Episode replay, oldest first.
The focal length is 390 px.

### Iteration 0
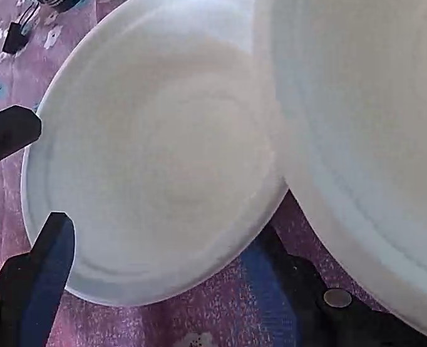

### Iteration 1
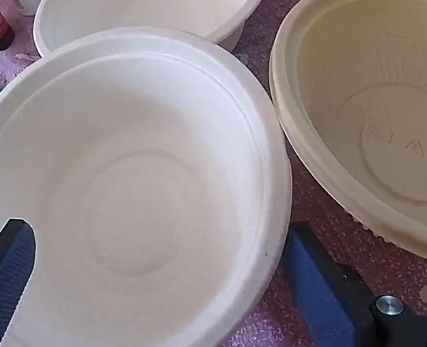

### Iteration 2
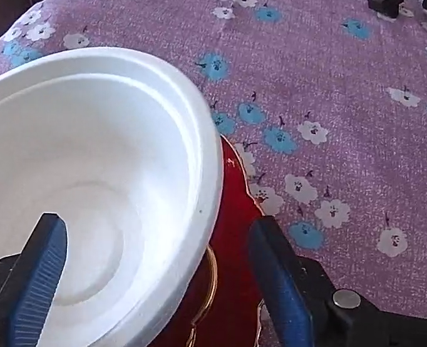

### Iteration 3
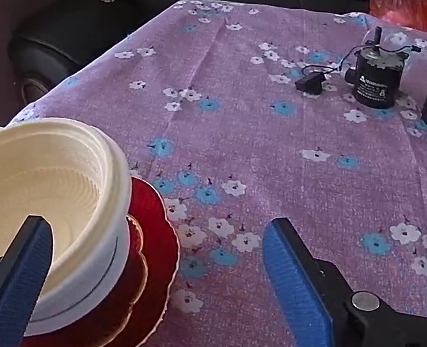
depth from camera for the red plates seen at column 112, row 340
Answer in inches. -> 7.8 inches
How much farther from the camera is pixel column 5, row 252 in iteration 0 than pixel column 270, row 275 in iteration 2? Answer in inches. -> 4.8 inches
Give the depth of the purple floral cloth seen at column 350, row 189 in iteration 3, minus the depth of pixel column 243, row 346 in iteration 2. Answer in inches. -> 7.6 inches
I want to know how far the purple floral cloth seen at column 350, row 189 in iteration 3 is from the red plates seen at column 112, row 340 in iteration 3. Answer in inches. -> 9.2 inches
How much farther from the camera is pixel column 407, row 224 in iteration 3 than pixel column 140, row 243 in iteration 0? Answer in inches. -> 6.1 inches
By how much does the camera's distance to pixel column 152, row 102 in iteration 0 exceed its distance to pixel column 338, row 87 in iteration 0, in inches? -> 2.9 inches
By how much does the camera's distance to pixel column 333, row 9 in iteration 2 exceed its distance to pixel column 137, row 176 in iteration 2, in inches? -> 6.4 inches
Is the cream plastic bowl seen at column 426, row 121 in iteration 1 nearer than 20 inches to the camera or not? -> Yep
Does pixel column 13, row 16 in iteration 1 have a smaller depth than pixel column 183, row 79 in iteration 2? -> Nope
